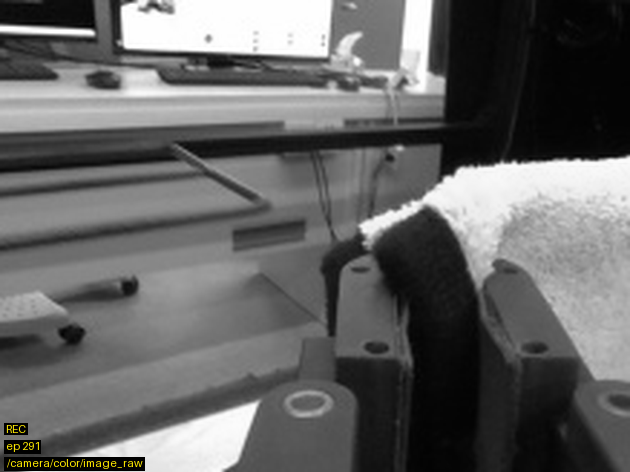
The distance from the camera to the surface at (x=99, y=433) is 1.45 m.
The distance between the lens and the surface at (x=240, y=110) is 1.48 m.
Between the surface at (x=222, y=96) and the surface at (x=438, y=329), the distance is 1.46 m.
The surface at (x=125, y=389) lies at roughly 1.62 m from the camera.
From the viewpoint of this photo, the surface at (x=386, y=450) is 0.08 m away.
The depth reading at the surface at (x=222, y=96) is 1.49 m.
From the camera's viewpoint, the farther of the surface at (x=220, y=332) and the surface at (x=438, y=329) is the surface at (x=220, y=332).
